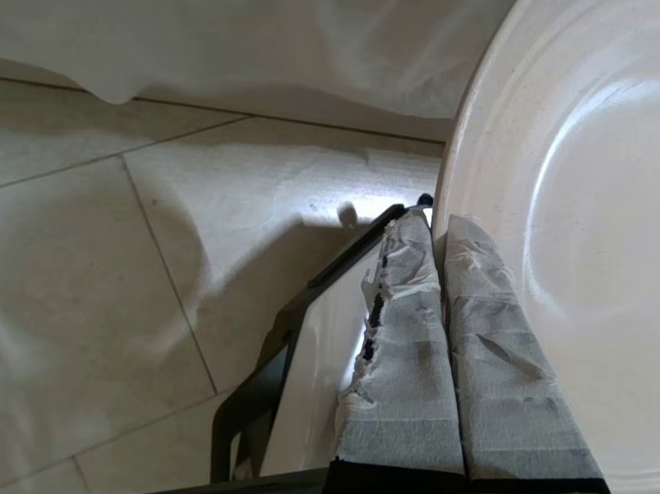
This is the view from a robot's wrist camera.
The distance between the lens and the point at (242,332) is 72.7 cm.
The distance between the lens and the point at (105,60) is 38.8 cm.
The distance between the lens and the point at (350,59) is 35.9 cm.
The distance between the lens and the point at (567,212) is 15.2 cm.
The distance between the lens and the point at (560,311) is 15.6 cm.
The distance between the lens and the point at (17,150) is 65.2 cm.
